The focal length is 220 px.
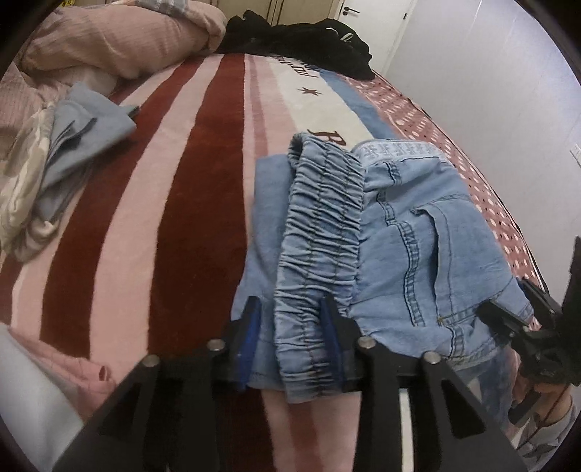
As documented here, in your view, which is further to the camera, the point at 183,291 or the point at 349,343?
the point at 183,291

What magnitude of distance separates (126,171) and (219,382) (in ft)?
0.831

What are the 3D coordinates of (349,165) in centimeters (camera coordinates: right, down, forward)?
(4.1, -5.4, 14.1)

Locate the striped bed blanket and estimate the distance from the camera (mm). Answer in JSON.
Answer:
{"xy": [163, 217], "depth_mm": 174}

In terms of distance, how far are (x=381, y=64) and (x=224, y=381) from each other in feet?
9.686

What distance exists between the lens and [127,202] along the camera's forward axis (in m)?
0.176

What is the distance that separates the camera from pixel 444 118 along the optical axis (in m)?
1.366

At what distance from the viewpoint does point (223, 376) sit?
0.064 metres

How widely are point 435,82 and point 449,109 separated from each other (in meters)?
0.338

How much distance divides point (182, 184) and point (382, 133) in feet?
1.139

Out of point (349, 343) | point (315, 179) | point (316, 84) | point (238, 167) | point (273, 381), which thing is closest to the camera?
point (349, 343)

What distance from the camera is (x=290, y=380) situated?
0.099 metres

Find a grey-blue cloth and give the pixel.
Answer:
(80, 127)

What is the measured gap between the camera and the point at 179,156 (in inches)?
8.78

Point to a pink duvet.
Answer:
[119, 40]

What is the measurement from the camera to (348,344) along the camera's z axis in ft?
0.257

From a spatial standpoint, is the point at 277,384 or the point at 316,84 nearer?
the point at 277,384

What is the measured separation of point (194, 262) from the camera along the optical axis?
0.159 meters

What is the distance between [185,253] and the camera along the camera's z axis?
0.161 meters

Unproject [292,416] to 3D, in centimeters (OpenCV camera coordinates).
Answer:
(0.2, 11.0, 11.1)
